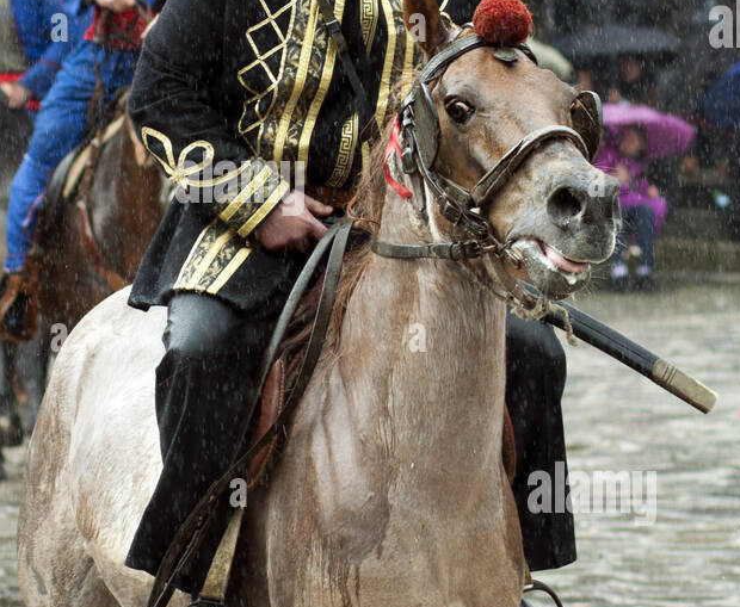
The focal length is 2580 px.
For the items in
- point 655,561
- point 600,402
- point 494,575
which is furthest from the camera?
point 600,402

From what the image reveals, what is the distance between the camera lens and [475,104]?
4578 millimetres

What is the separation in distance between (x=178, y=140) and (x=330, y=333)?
1.78 ft

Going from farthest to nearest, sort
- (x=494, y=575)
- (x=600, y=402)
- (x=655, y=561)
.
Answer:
(x=600, y=402), (x=655, y=561), (x=494, y=575)

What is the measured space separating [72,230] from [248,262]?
533 cm

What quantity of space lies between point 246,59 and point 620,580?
501cm

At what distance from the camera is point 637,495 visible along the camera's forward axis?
38.2 feet

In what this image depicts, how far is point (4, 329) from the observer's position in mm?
10887

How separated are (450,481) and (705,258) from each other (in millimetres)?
17863

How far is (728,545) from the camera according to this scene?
414 inches

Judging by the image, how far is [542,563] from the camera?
534 cm

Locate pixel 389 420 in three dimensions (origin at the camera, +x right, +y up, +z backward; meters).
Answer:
(0.04, -0.22, -4.82)

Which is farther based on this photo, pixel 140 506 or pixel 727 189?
pixel 727 189

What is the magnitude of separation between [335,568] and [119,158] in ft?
18.3

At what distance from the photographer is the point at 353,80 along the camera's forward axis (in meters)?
5.25

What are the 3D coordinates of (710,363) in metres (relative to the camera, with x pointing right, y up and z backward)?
(2.06, -0.36, -15.75)

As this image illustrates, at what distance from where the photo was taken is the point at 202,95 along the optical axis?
5.34 m

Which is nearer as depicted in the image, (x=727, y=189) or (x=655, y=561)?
(x=655, y=561)

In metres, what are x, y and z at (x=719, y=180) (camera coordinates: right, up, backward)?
(3.06, 1.08, -22.82)

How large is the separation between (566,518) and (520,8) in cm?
120

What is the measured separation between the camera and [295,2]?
5.25 metres

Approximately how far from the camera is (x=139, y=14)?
32.8ft

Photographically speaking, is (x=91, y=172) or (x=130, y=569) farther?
(x=91, y=172)
